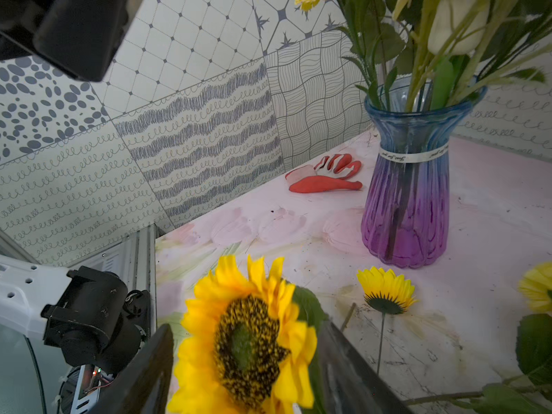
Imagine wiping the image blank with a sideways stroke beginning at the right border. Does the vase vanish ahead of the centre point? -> Yes
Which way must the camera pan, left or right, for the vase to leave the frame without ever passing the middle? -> Left
